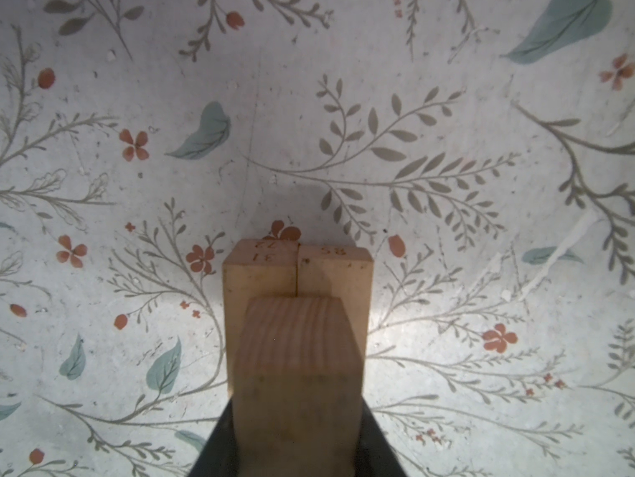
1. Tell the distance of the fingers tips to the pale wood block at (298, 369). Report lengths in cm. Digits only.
4.0
